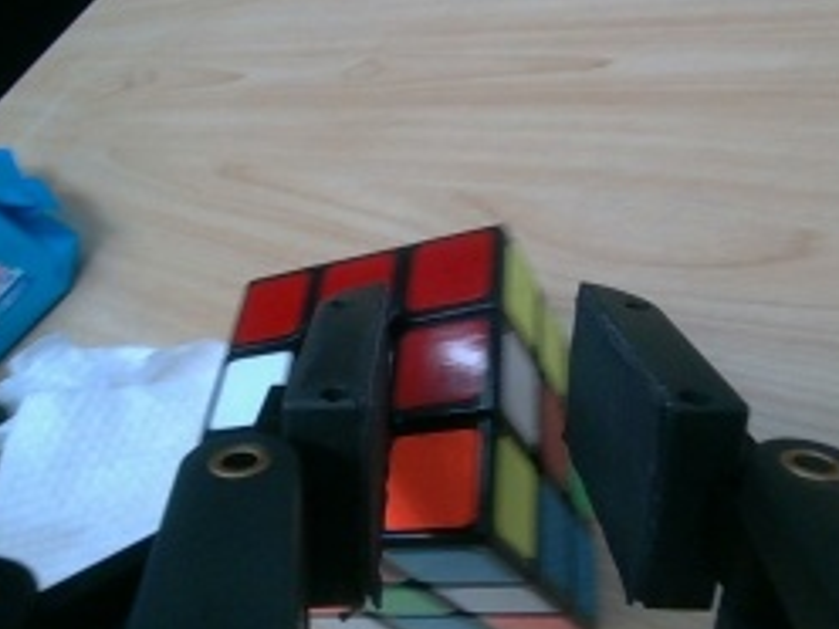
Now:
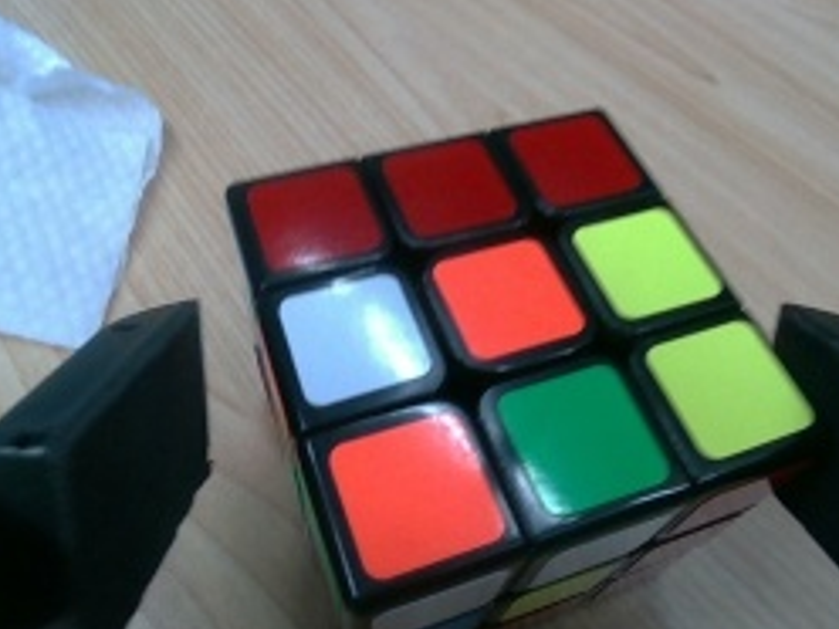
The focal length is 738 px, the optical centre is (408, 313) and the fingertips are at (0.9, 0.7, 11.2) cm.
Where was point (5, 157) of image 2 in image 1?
[142, 429]
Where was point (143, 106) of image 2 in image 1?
[214, 346]
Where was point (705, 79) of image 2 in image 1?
[599, 66]
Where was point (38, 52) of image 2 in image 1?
[134, 354]
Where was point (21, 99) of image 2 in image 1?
[136, 388]
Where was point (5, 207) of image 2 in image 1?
[157, 461]
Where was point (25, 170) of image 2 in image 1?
[158, 431]
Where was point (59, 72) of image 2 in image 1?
[151, 358]
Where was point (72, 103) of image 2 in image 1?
[172, 372]
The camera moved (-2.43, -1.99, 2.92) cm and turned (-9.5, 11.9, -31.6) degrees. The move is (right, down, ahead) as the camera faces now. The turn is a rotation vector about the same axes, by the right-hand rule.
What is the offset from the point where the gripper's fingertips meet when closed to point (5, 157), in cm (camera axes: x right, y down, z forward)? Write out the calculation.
In image 1: (142, 429)
Lens distortion: small
With the camera's turn undone = (142, 429) rotated by (9.5, -11.9, 31.6) degrees = (-33, 99)
Parallax in y = 99 - 157 = -58 px
Pixels from centre = 99 - 313 = -214 px
Depth = (focal length × move down - pixels from centre × move ahead) / parallax = (738 × (-1.99) - (-214) × 2.92) / (-58) = (-1468.62 - (-624.88)) / (-58) = -843.74 / (-58) = 14.5 cm
Right of the camera = (x - centre x) × depth / focal length = (5 - 408) × 14.5 / 738 = -7.9 cm
Down from the camera = (y - centre y) × depth / focal length = (157 - 313) × 14.5 / 738 = -3.1 cm
From the fingertips = (right, down, depth) - fingertips = (-7.9, -3.1, 14.5) - (0.9, 0.7, 11.2) = (-8.8, -3.8, 3.3) cm
Between the fingers? no
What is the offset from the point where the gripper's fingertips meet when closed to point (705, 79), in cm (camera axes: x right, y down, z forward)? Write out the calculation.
In image 1: (599, 66)
Lens distortion: small
With the camera's turn undone = (599, 66) rotated by (9.5, -11.9, 31.6) degrees = (589, 44)
Parallax in x = 589 - 705 = -116 px
Pixels from centre = 589 - 408 = 181 px
Depth = (focal length × move right - pixels from centre × move ahead) / parallax = (738 × (-2.43) - 181 × 2.92) / (-116) = (-1793.34 - 528.52) / (-116) = -2321.86 / (-116) = 20.0 cm
Right of the camera = (x - centre x) × depth / focal length = (705 - 408) × 20.0 / 738 = 8.0 cm
Down from the camera = (y - centre y) × depth / focal length = (79 - 313) × 20.0 / 738 = -6.3 cm
From the fingertips = (right, down, depth) - fingertips = (8.0, -6.3, 20.0) - (0.9, 0.7, 11.2) = (7.1, -7.0, 8.8) cm
Between the fingers? no
